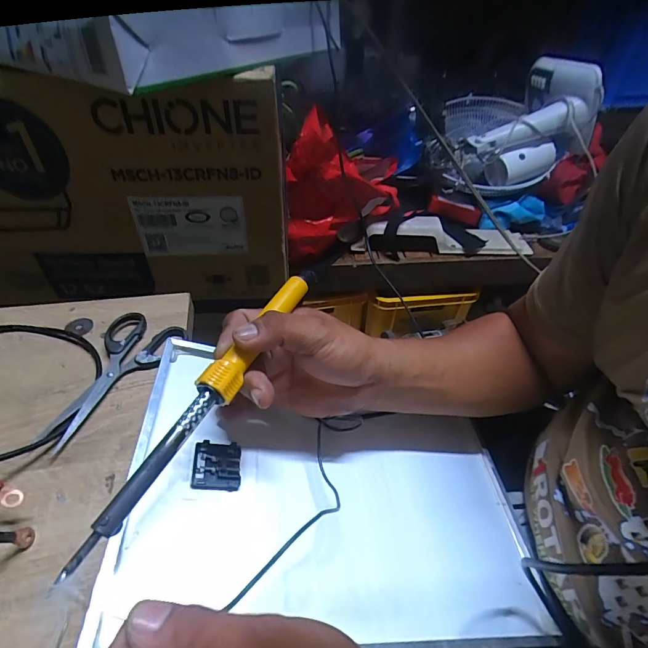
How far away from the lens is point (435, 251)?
1.10 meters

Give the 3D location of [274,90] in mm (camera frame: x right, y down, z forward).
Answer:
(-55, -261, 428)

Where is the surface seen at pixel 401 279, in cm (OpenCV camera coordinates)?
(22.4, -12.9, 110.7)

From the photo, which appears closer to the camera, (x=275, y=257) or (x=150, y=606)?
(x=150, y=606)

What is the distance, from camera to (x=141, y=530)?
24.7cm

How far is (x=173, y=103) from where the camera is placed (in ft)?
1.46

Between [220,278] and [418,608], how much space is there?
49.1 cm

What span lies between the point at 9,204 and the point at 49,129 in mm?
130

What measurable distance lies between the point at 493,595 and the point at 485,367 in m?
0.19

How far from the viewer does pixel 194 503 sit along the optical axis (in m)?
0.27

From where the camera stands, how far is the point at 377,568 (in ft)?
0.96

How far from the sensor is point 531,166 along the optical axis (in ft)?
3.51

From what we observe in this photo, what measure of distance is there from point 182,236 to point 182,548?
418 mm

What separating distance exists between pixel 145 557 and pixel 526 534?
0.34 m

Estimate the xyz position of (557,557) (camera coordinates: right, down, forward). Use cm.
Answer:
(18.9, 18.8, 30.9)

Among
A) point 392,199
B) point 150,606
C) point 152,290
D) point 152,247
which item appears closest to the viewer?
point 150,606

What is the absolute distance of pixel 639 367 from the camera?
262mm

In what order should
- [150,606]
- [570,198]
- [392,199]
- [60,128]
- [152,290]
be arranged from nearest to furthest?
1. [150,606]
2. [60,128]
3. [152,290]
4. [392,199]
5. [570,198]

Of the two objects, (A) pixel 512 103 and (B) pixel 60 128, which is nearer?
(B) pixel 60 128

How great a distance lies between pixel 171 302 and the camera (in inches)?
16.59

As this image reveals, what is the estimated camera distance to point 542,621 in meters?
0.31

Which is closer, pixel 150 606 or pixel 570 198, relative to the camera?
pixel 150 606

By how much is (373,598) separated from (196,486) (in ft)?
0.49
